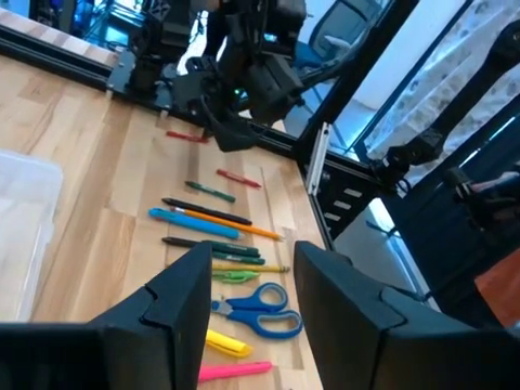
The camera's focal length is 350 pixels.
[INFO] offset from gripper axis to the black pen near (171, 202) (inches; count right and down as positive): (-3.4, 4.9)
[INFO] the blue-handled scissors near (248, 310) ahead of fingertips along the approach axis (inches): 10.2
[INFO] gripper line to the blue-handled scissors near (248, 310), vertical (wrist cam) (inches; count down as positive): 8.6
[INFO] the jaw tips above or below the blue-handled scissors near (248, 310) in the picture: above
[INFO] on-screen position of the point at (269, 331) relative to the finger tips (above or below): below
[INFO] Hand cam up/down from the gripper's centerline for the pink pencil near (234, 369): down
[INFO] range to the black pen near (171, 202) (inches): 20.2
